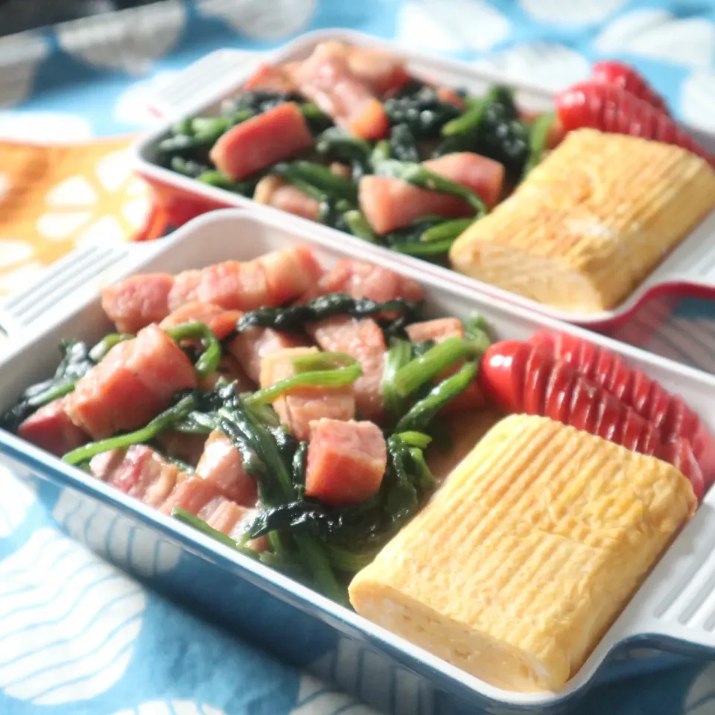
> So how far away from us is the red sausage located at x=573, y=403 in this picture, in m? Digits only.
0.45
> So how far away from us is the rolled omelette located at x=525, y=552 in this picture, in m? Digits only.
0.39
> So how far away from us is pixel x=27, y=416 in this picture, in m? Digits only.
0.47
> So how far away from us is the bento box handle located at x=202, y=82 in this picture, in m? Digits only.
0.64
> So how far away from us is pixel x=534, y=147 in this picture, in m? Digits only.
0.58
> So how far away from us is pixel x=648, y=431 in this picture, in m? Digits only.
0.44
